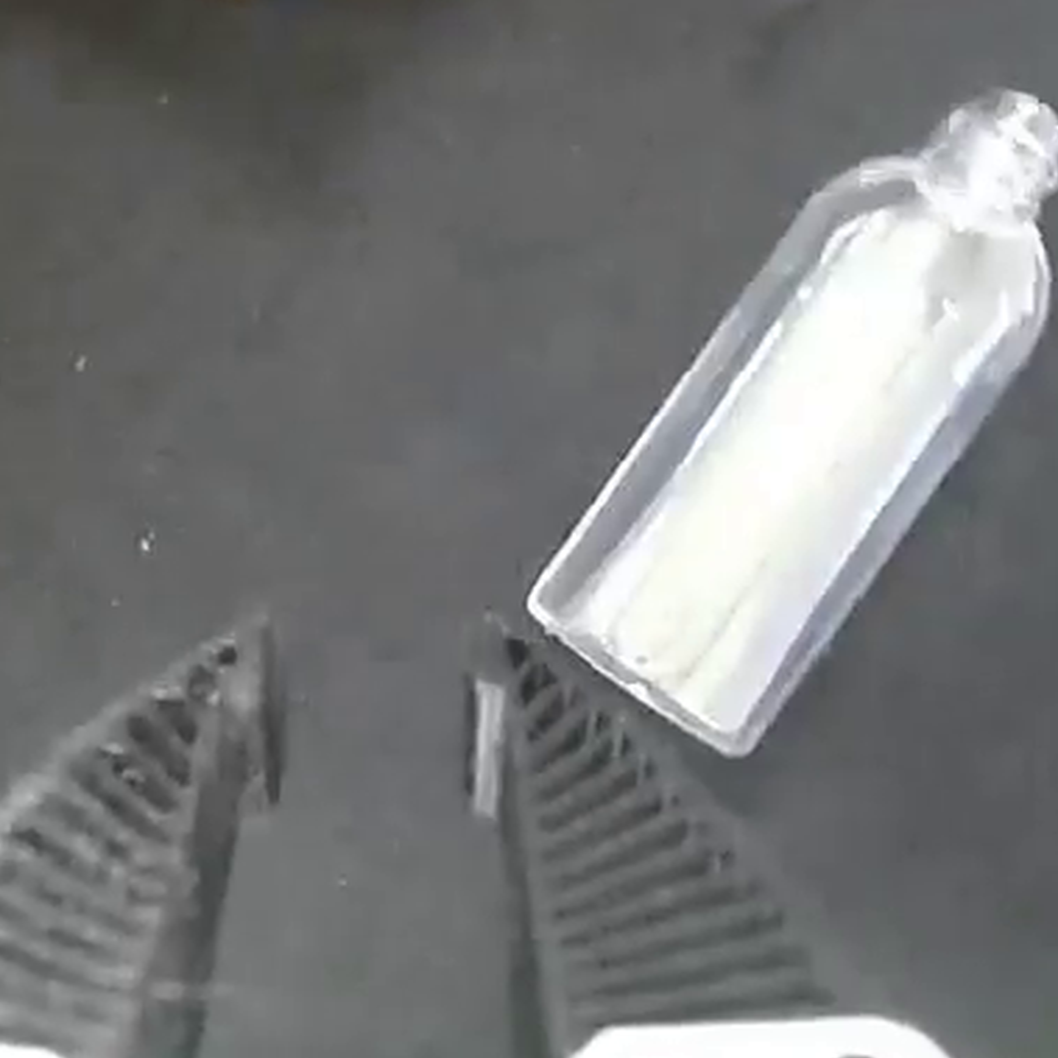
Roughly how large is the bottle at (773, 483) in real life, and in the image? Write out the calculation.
Actual size: about 13.7 cm
Edges: (628, 687), (1043, 105)
Size in pixels = sqrt((1043 - 628)^2 + (687 - 105)^2) = 715 px
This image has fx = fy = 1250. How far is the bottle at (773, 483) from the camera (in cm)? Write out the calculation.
Distance from the camera = focal length * actual size / size in pixels = 1250 * 13.7 / 715 = 24.0 cm
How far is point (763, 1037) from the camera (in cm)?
7.9
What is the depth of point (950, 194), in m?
0.238
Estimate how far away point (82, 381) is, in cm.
22.2
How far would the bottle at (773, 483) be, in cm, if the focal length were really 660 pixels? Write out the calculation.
Distance from the camera = focal length * actual size / size in pixels = 660 * 13.7 / 715 = 12.6 cm
